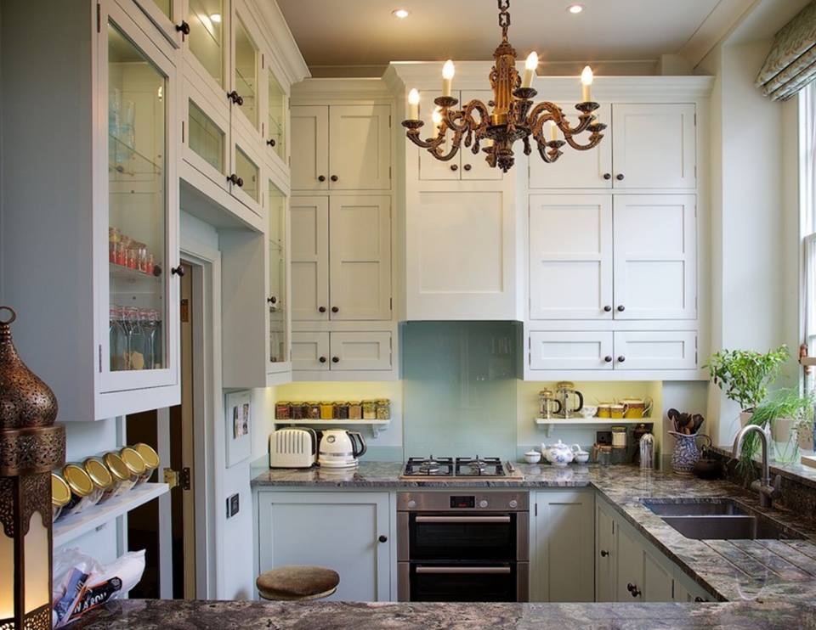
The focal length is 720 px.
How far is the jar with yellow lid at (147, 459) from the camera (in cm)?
204.5
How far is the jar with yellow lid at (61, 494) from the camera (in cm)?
160.2
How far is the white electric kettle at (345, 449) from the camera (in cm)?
389.6
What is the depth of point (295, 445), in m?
3.887
